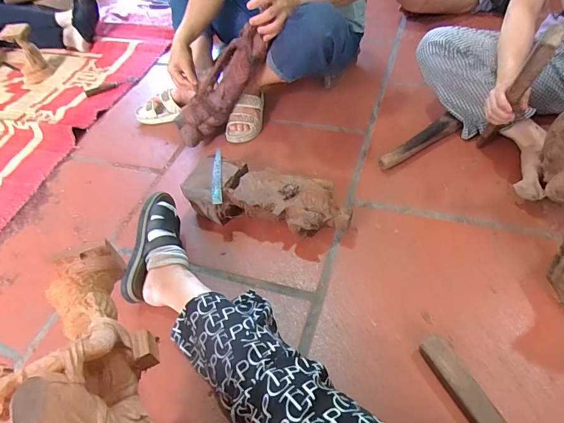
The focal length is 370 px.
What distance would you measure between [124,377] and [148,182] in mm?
635

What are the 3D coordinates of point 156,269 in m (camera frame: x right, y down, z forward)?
(-0.245, 0.115, 0.752)

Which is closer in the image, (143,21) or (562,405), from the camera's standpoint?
(562,405)

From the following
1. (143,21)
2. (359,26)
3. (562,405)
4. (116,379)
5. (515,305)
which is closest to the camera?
(116,379)

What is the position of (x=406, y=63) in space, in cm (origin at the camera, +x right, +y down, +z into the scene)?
(41.8, -49.6, 121.9)

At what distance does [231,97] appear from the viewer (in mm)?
1019

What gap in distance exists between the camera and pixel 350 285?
75.1 centimetres

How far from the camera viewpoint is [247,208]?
82.2 centimetres

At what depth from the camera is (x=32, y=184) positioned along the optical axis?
1.077m

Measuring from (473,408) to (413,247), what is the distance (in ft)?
1.032

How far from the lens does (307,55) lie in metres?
0.812

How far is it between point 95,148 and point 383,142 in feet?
2.726

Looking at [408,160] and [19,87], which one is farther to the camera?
[19,87]

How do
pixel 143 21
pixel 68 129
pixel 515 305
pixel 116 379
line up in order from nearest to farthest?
pixel 116 379 < pixel 515 305 < pixel 68 129 < pixel 143 21

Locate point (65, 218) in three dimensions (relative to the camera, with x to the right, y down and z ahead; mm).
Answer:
(-545, 17, 982)

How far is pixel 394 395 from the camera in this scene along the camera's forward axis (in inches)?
23.93

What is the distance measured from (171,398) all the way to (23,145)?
948 millimetres

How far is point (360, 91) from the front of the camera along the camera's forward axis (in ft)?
3.707

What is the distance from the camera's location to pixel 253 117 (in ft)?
3.495

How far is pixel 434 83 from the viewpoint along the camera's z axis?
0.917 meters

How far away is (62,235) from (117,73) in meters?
0.741

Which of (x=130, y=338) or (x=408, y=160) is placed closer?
(x=130, y=338)

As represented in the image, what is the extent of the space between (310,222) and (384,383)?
0.323 meters
